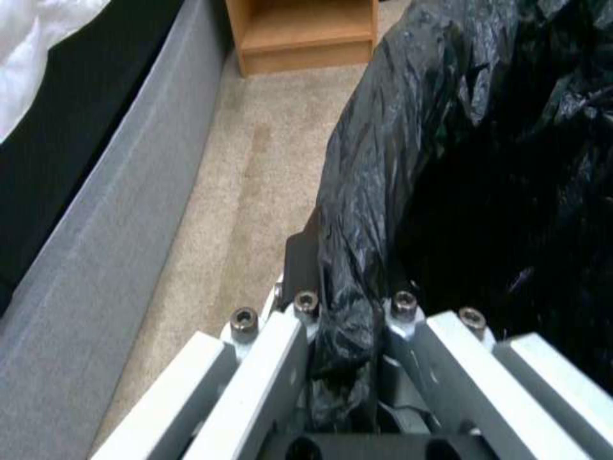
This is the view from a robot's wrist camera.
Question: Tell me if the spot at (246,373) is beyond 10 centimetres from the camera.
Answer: no

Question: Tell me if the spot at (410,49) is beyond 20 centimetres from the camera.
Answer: no

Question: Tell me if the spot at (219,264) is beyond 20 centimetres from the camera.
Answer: yes

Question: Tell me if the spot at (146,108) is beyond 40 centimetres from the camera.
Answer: yes

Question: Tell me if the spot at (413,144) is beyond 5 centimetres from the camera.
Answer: yes

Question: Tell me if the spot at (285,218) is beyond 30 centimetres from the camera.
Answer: yes

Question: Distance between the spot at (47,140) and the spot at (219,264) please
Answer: approximately 29.6 centimetres

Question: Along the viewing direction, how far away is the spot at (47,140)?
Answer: approximately 41.8 centimetres

